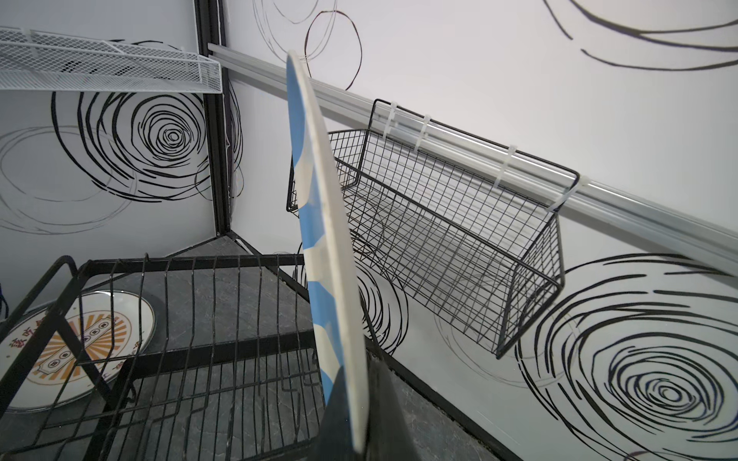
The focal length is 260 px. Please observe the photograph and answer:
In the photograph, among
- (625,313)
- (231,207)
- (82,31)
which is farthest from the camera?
(231,207)

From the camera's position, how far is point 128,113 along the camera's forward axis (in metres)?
0.490

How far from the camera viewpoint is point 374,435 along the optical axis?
64 mm

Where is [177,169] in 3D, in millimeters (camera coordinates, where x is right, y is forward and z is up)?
(-429, 604, 131)

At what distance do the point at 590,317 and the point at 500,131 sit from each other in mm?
258

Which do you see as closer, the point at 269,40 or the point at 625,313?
the point at 625,313

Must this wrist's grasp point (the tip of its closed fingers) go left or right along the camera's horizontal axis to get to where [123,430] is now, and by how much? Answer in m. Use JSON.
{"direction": "left", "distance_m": 0.323}

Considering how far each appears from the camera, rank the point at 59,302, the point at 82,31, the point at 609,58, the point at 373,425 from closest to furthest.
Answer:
the point at 373,425, the point at 59,302, the point at 609,58, the point at 82,31

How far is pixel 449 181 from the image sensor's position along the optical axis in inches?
14.02

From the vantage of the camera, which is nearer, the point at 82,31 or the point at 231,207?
the point at 82,31

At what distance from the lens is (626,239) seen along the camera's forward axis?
0.293 metres

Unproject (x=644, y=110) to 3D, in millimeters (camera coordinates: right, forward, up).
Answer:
(276, 251, 108)

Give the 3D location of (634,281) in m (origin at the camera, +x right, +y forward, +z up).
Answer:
(0.320, 0.302, -0.057)

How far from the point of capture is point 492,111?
322 millimetres

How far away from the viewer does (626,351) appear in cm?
32.9

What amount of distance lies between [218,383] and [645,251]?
1.979 feet

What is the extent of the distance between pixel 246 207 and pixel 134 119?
11.16 inches

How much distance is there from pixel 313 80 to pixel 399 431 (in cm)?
47.8

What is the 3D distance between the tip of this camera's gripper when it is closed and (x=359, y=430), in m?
0.031

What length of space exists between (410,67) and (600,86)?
0.705 ft

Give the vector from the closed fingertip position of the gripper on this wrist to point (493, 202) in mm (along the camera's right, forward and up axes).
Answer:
(172, 238, 83)

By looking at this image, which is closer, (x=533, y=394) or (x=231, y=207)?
(x=533, y=394)

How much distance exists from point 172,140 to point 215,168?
10.8 cm

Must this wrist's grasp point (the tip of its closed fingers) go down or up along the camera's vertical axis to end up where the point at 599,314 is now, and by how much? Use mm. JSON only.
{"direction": "down", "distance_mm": 53}

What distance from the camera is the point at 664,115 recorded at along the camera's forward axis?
0.246 m

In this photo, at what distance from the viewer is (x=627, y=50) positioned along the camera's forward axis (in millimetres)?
246

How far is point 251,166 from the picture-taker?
0.647m
